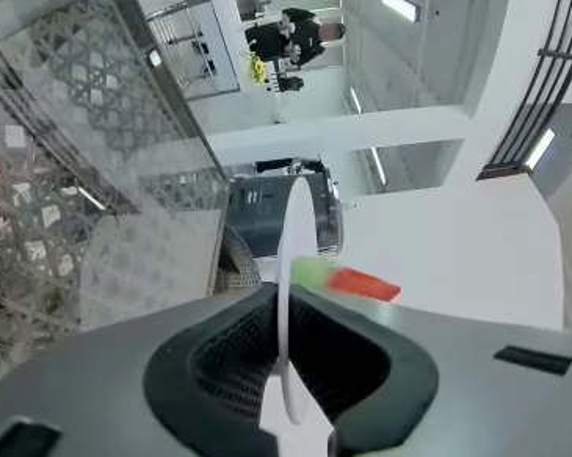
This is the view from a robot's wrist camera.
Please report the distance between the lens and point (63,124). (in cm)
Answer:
Close to 19.5 centimetres.
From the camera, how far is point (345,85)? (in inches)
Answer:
Approximately 190.3 inches.
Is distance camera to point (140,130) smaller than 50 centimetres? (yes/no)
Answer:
Yes
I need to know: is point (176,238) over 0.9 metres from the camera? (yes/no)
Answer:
No
